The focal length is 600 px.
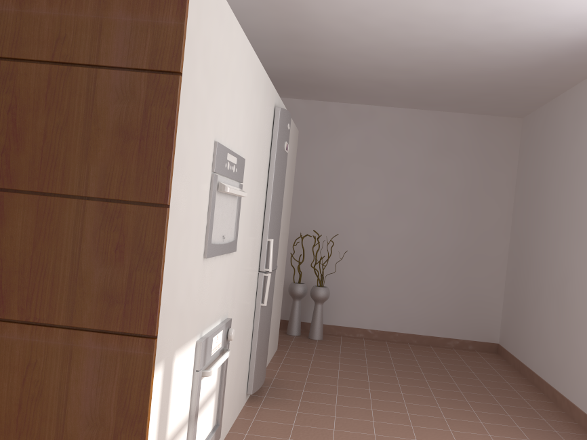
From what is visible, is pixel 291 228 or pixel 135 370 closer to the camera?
pixel 135 370

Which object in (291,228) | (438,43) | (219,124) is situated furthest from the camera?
(291,228)

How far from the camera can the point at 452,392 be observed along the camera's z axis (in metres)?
4.53

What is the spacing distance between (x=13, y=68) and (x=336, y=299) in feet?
16.3

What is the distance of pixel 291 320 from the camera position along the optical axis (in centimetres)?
622

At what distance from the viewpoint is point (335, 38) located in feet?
14.0

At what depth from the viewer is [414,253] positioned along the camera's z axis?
640 centimetres

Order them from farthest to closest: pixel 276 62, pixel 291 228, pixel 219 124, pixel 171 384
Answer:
pixel 291 228
pixel 276 62
pixel 219 124
pixel 171 384

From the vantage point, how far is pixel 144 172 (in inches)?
72.2

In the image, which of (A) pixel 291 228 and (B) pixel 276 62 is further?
(A) pixel 291 228

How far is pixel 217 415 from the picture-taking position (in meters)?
2.89

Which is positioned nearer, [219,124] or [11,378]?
[11,378]

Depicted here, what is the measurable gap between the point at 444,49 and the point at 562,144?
4.91 ft

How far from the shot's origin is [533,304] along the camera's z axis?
17.4 ft

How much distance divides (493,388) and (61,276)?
3928 mm

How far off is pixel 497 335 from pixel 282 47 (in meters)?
3.79

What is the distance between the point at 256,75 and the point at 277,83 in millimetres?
2836

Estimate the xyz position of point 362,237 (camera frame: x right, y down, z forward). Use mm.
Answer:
(742, 190, 6459)

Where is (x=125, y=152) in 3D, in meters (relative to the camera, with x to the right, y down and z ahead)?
(-0.51, -0.20, 1.84)

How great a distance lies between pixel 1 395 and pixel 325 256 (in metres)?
4.79

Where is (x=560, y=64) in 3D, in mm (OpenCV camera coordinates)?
(1924, -1119, 4311)

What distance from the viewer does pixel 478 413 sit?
405 cm

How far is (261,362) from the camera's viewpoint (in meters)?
3.97
